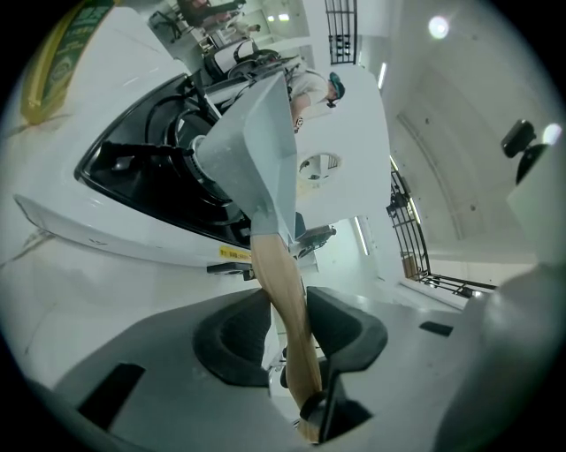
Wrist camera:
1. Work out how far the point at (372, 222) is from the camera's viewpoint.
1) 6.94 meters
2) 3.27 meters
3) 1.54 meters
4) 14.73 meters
2) 3.27 meters
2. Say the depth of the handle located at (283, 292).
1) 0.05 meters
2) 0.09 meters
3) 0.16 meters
2) 0.09 meters
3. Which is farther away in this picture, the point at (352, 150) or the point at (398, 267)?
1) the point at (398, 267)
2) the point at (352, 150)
1) the point at (398, 267)
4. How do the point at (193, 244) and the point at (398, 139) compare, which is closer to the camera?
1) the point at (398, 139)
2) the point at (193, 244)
2) the point at (193, 244)
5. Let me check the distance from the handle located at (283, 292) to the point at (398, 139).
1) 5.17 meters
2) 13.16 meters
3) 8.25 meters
3) 8.25 meters
